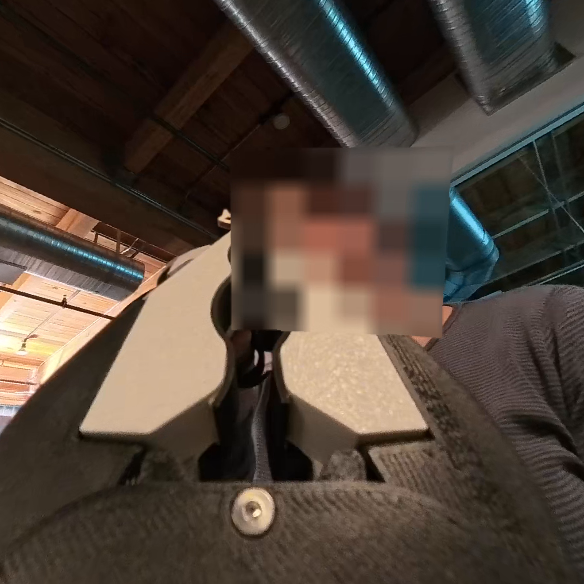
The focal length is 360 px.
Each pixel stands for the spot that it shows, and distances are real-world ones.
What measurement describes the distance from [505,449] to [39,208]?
12.892 feet

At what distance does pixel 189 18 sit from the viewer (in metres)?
2.08

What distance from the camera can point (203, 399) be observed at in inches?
2.73

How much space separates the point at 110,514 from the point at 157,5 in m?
2.74

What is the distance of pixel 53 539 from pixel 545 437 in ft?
0.95

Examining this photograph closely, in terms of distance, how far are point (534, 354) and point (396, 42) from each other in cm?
292.5

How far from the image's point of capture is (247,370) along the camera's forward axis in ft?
0.75

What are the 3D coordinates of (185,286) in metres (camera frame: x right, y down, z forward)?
(-0.031, -0.002, 0.098)

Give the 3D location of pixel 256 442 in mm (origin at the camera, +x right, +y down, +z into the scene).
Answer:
(-37, 134, 333)

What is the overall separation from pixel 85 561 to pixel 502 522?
0.06 m

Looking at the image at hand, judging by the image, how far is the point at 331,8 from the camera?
1.72 metres

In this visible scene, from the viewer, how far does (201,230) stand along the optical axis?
10.460ft

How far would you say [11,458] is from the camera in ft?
0.19

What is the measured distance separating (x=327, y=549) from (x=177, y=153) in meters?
3.24

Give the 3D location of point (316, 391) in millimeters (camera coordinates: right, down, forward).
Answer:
(4, 19, 74)

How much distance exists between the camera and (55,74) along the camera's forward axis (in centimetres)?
214.3

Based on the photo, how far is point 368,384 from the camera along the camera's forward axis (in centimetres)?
7.7

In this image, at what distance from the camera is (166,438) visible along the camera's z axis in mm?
64
